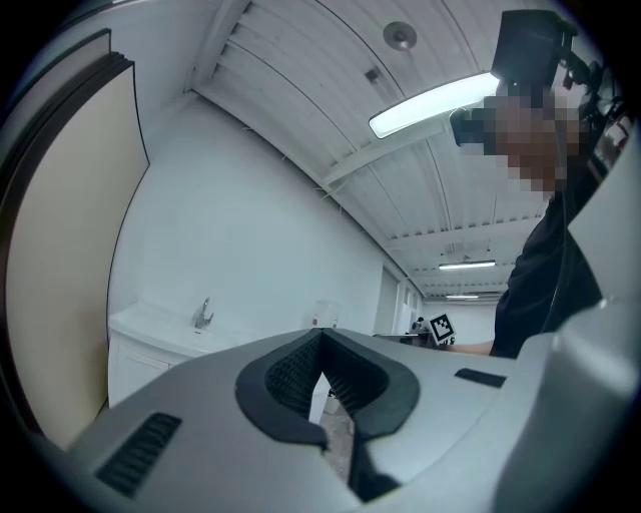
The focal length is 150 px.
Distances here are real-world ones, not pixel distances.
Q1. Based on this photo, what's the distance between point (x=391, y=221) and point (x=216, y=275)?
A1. roughly 2.72 metres

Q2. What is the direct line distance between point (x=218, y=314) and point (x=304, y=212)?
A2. Close to 1.49 metres.

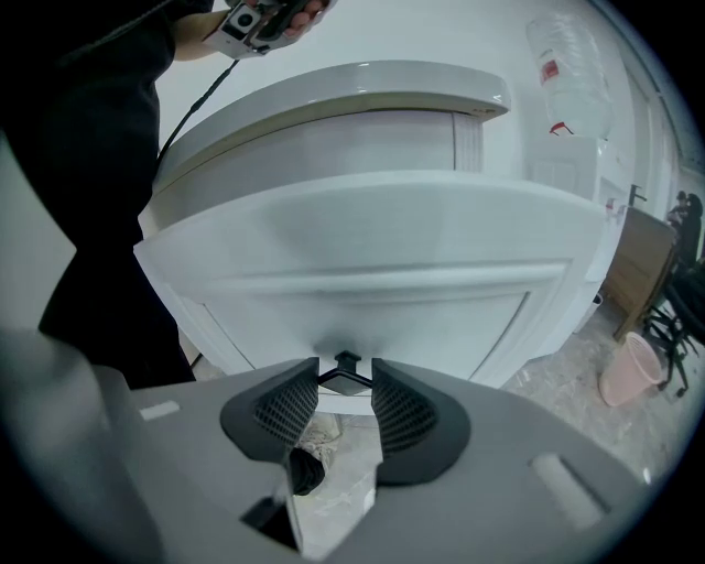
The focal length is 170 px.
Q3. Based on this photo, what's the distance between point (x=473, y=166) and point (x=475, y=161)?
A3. roughly 0.01 metres

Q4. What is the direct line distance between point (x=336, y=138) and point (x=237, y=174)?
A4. Close to 0.16 metres.

